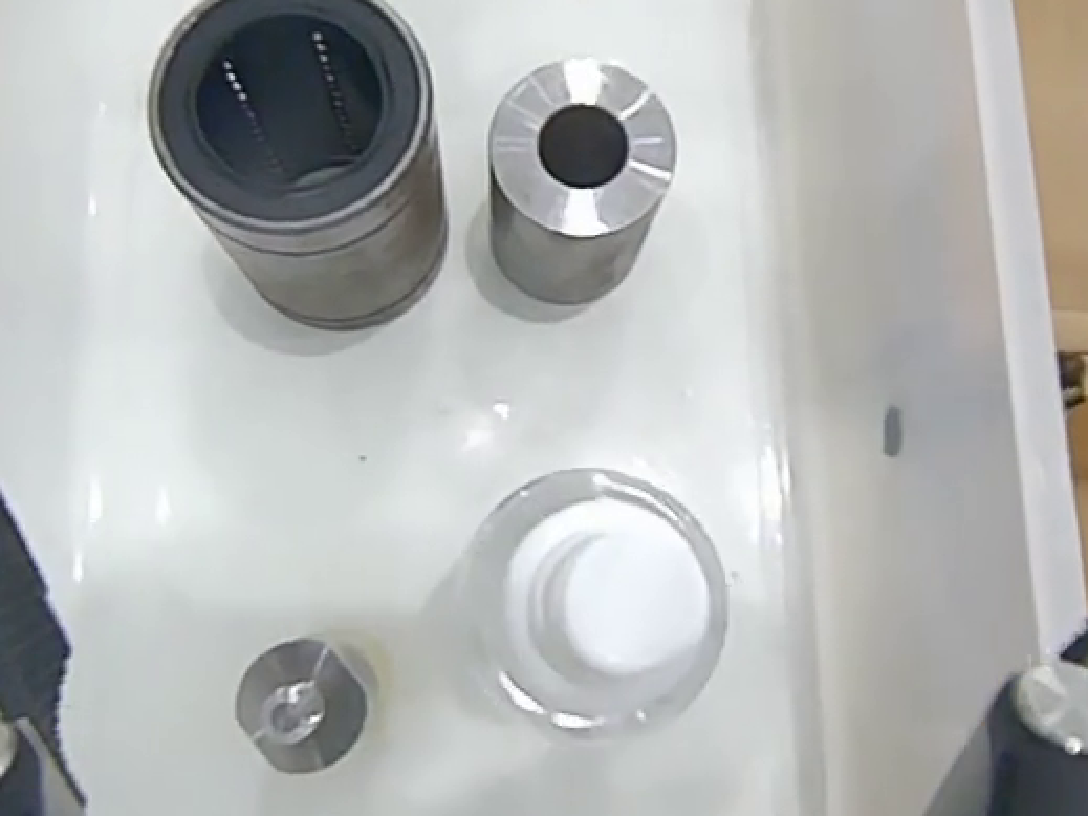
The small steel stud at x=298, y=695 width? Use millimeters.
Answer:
That'd be about 24 mm.
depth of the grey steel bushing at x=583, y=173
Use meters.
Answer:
It's roughly 0.214 m from the lens.
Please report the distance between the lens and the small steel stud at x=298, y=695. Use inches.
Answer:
The camera is 7.3 in from the small steel stud at x=298, y=695.
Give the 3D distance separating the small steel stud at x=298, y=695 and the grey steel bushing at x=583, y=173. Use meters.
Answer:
0.120 m or so.
